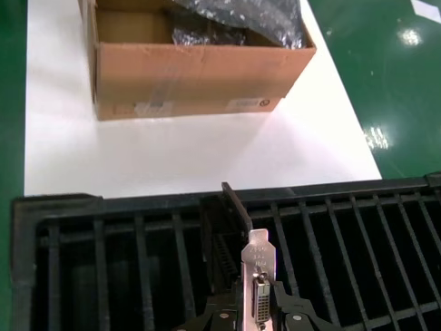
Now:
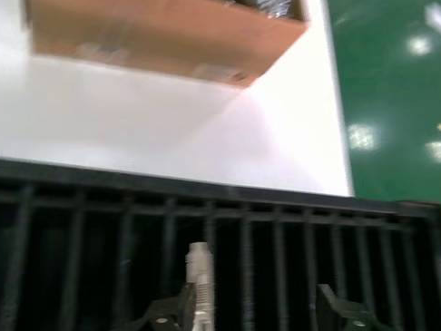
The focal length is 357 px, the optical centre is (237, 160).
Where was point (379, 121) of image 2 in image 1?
[393, 114]
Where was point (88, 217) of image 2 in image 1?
[185, 233]
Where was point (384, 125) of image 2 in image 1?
[398, 117]
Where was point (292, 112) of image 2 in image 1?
[315, 123]
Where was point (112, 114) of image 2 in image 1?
[170, 156]
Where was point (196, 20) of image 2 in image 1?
[226, 65]
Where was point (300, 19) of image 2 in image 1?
[311, 46]
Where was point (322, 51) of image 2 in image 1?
[327, 65]
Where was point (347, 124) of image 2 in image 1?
[361, 127]
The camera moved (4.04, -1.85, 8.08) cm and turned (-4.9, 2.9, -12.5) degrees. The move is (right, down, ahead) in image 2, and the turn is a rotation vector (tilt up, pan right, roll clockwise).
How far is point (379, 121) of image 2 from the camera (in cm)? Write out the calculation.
Match in image 1: (393, 114)
Lens distortion: small
Corrected for the turn = (393, 114) rotated by (4.9, -2.9, 12.5) degrees = (383, 117)
Disparity in x = 383 − 379 = 4 px, too small to triangulate
Estimated depth ≈ 184.0 cm
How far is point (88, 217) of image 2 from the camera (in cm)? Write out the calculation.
Match in image 1: (185, 233)
Lens distortion: small
Corrected for the turn = (185, 233) rotated by (4.9, -2.9, 12.5) degrees = (156, 188)
Disparity in x = 156 − 88 = 68 px
Pixels from centre = 156 − 237 = -81 px
Depth = (focal length × move right − pixels from centre × move ahead) / disparity = (357 × 4.04 − (-81) × 8.08) / 68 = (1442.28 − (-654.48)) / 68 = 2096.76 / 68 = 30.8 cm
